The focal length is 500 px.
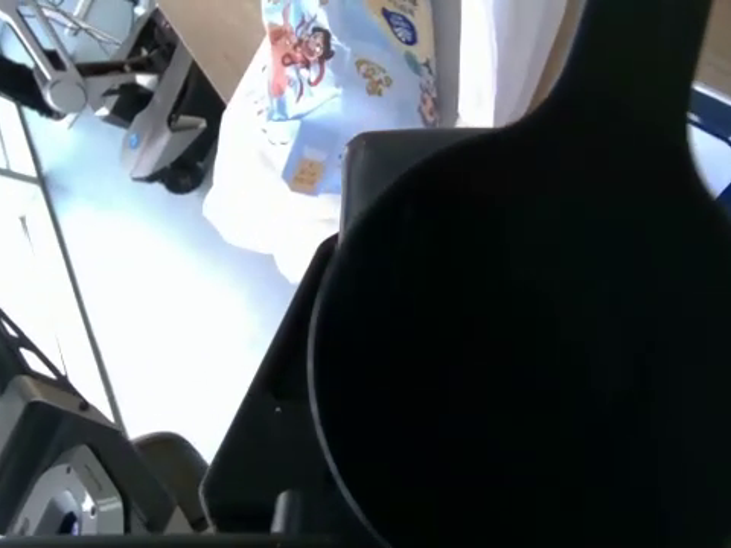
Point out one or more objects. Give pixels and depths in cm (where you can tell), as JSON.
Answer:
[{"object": "black frying pan", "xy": [542, 335]}, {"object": "bag", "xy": [337, 105], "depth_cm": 27.3}]

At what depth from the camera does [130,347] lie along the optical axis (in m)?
1.93

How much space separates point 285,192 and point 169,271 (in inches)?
65.59

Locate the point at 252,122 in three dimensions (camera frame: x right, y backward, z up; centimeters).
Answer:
(-6.9, -31.1, 9.4)

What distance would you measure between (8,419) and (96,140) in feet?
7.05

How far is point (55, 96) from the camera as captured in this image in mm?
1491

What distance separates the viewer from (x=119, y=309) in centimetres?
201.0

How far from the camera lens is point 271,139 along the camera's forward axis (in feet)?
0.96

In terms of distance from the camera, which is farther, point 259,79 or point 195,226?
point 195,226

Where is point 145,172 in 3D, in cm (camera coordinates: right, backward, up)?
(-69.0, -160.3, 32.1)

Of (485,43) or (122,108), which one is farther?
(122,108)

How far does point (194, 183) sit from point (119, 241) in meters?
0.56

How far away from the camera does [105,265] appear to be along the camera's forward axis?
83.87 inches

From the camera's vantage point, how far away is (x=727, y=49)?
0.25 meters

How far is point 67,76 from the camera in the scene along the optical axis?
147.8 centimetres

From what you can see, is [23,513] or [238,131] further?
[23,513]

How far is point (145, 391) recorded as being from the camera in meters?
1.83

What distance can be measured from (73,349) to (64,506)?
184.1cm
